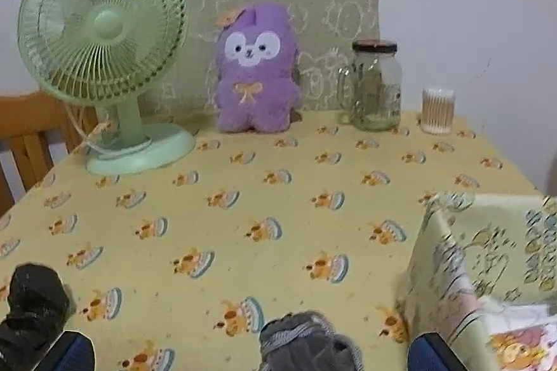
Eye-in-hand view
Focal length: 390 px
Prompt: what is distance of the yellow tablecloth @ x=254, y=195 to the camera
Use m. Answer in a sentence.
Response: The yellow tablecloth @ x=254, y=195 has a depth from the camera of 0.446 m.

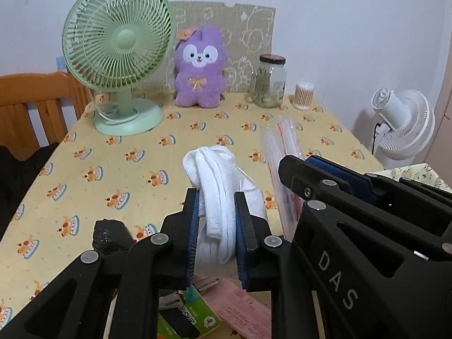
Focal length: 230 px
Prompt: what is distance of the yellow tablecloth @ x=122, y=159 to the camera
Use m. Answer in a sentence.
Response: The yellow tablecloth @ x=122, y=159 has a depth from the camera of 0.409 m.

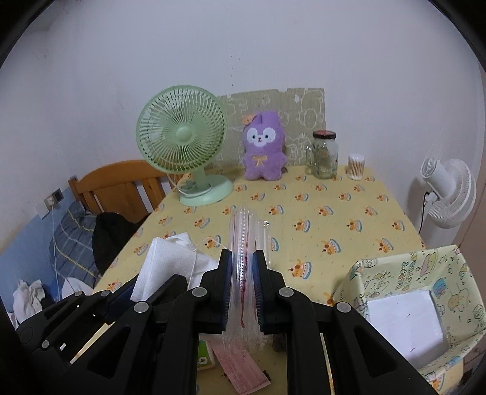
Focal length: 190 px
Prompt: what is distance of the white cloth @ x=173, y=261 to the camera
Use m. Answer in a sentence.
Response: The white cloth @ x=173, y=261 has a depth from the camera of 0.123 m.

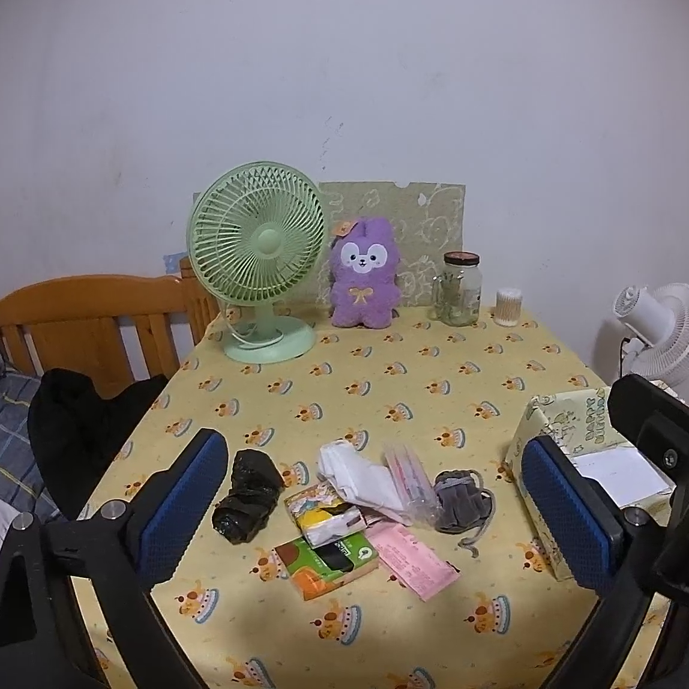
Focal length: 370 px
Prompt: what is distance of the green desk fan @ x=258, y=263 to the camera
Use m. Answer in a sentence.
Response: The green desk fan @ x=258, y=263 has a depth from the camera of 0.502 m.

